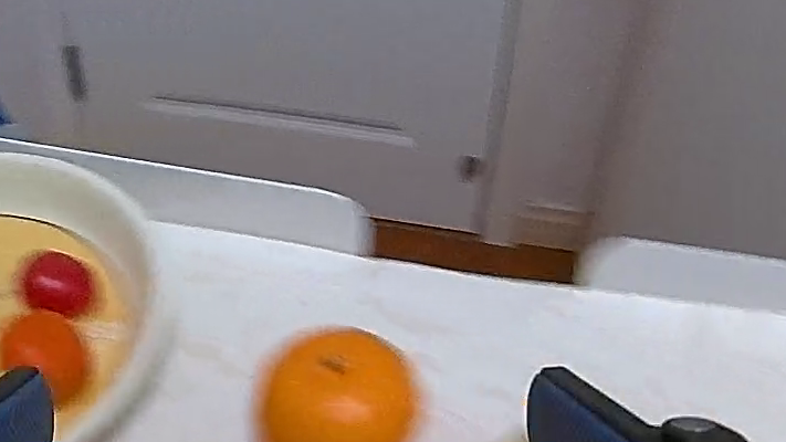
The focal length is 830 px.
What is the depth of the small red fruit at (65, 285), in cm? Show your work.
Actual size ≈ 3.4 cm
Opposite edges: (21, 273), (97, 294)
Size in pixels = √((97 − 21)² + (294 − 273)²) = 79 px
Distance = focal length × actual size ÷ size in pixels = 830 × 3.4 ÷ 79 = 35.7 cm
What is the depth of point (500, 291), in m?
0.371
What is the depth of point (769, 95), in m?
0.578
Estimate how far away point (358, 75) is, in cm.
135.8
